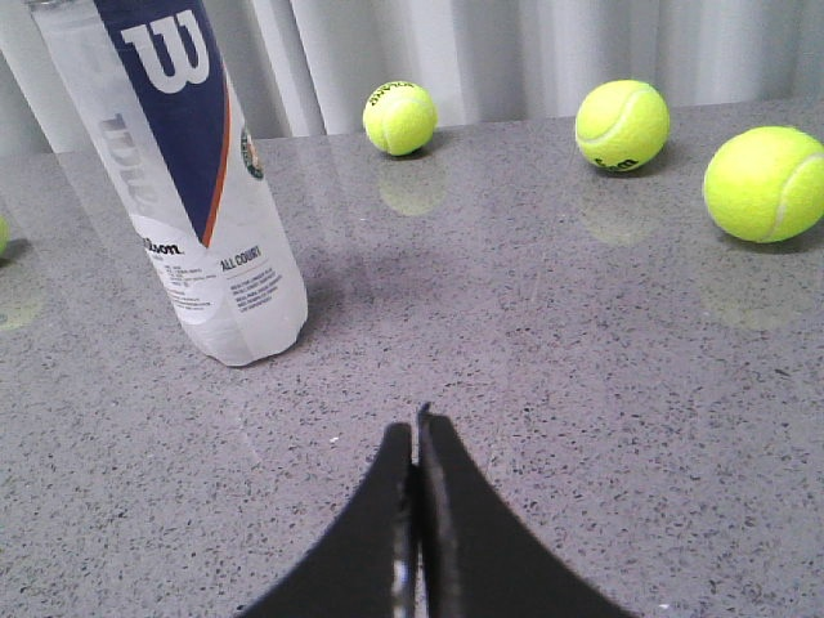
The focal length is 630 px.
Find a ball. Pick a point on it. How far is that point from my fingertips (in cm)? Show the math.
Where the fingertips would meet: pixel (424, 468), depth ≈ 11.7 cm
Ball: pixel (765, 174), depth ≈ 35.1 cm
Forward = object depth − fingertip depth = 35.1 − 11.7 = 23.4 cm
Right of the fingertips ≈ 19.3 cm
Down from the fingertips ≈ -9.8 cm
Total distance = √(forward² + right² + down²) = √(23.4² + 19.3² + (-9.8)²) = 31.9 cm
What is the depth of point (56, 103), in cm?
82.5
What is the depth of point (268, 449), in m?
0.316
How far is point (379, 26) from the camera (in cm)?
64.8
